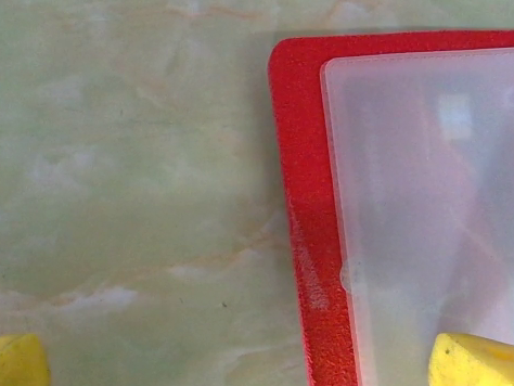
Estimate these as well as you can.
* **range to the card holder at (449, 167) from gripper tips:** 6.6cm
